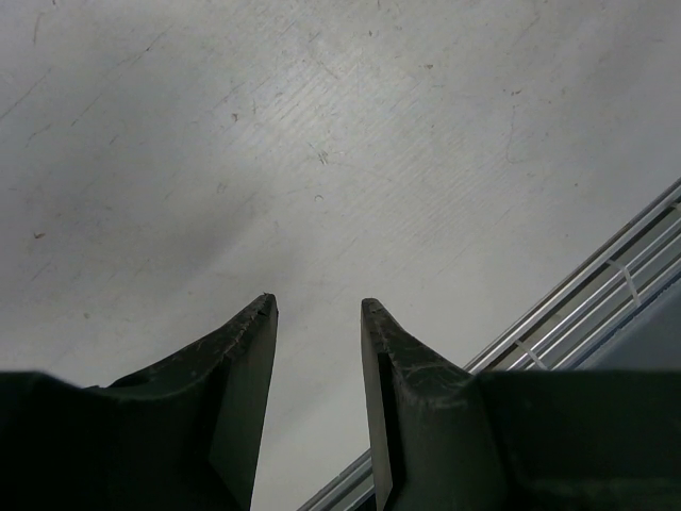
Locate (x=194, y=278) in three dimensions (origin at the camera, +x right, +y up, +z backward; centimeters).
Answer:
(-6.8, -0.9, -20.6)

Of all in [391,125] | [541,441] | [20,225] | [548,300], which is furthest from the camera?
[548,300]

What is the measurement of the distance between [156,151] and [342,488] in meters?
0.295

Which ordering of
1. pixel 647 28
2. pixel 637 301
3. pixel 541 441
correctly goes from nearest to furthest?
pixel 541 441, pixel 647 28, pixel 637 301

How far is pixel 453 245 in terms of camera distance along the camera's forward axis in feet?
0.845

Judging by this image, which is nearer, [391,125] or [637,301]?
[391,125]

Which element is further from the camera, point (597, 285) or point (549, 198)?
point (597, 285)

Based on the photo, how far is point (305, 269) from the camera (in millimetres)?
227

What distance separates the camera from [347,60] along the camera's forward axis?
0.603 ft

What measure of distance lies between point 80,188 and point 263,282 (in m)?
0.094

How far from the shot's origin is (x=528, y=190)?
0.847 ft

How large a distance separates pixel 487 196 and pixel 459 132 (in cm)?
4.8

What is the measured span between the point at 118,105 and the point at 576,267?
0.315m

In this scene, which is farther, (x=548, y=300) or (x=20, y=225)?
(x=548, y=300)

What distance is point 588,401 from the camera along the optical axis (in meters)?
0.033

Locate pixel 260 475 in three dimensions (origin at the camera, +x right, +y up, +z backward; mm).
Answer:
(-51, -153, -294)

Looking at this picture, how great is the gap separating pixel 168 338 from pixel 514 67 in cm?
22.8

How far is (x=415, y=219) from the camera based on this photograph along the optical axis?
238mm

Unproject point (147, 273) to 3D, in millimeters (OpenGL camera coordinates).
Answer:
(-87, -6, -196)

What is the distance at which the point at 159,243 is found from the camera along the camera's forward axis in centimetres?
19.2

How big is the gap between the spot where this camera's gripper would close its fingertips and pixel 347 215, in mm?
83

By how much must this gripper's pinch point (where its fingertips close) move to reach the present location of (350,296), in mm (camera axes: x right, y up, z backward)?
(16, -5, -98)

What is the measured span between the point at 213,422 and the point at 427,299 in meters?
0.212

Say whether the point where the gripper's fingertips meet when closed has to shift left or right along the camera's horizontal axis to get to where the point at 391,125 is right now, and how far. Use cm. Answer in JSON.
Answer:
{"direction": "right", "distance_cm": 3.4}

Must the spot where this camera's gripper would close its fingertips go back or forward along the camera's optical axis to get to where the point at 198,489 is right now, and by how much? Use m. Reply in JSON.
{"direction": "back", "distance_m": 0.075}

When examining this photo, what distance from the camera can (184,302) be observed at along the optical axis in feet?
0.690

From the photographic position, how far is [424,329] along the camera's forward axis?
283 millimetres
